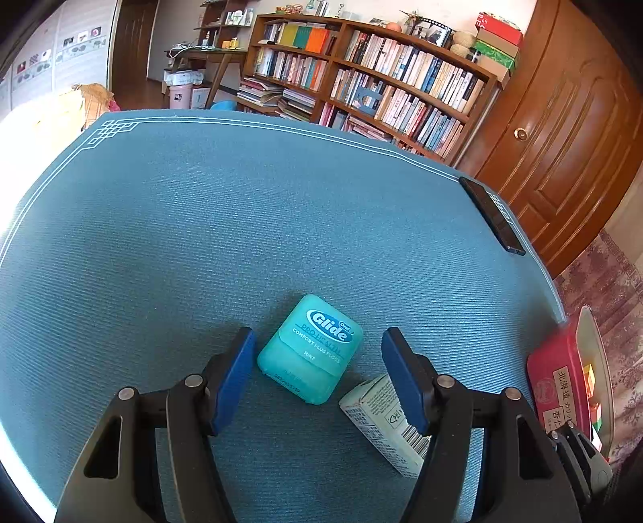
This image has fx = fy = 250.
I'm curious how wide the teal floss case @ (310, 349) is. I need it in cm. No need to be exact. 4 centimeters or so.
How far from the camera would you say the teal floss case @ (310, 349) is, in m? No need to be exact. Roughly 0.12 meters from the viewpoint.
